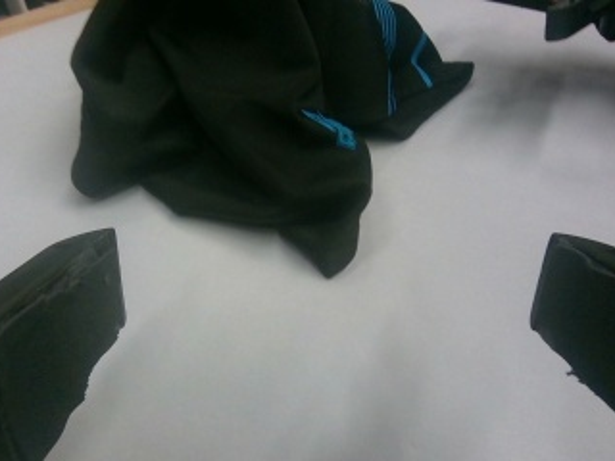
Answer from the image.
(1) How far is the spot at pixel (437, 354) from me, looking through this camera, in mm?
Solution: roughly 173 millimetres
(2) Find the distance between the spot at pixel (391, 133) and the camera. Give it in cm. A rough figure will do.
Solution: roughly 29 centimetres
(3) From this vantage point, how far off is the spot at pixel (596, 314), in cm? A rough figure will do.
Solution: roughly 8 centimetres
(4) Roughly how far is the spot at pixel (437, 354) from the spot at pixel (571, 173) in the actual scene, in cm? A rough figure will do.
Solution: roughly 18 centimetres
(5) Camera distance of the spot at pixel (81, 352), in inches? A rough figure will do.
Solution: roughly 3 inches
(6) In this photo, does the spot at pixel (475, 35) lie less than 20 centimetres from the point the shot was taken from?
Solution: no
